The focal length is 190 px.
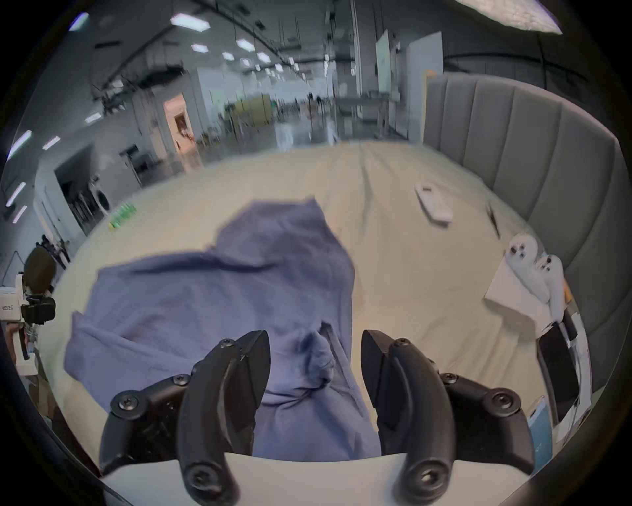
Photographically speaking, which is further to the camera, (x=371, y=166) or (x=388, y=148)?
(x=388, y=148)

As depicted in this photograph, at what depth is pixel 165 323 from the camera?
0.21 m

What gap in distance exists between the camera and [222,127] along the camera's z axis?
15.912 feet

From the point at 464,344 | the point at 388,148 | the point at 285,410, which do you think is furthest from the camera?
the point at 388,148

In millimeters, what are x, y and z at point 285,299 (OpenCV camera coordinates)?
(-38, 59, 230)

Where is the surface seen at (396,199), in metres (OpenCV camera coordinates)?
(0.177, -0.118, 0.375)

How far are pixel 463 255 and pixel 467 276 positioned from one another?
0.153ft

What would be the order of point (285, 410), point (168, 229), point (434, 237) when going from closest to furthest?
point (285, 410), point (434, 237), point (168, 229)

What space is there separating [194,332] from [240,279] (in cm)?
10.4

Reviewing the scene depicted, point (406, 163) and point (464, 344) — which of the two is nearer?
point (464, 344)

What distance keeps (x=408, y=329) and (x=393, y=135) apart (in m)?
3.89

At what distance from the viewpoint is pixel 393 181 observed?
44.0cm

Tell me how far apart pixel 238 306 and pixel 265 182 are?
0.39 m

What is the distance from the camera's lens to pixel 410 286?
0.750ft

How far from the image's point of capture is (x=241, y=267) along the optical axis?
10.50 inches

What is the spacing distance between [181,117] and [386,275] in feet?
26.52

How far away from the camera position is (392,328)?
0.19 metres

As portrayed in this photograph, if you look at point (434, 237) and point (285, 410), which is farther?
point (434, 237)

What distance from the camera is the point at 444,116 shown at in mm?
466

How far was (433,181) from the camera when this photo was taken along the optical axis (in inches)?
17.05

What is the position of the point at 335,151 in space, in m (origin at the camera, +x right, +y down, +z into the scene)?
(0.078, -0.403, 0.668)

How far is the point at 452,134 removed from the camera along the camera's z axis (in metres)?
0.46

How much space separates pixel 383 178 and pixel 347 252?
0.967ft
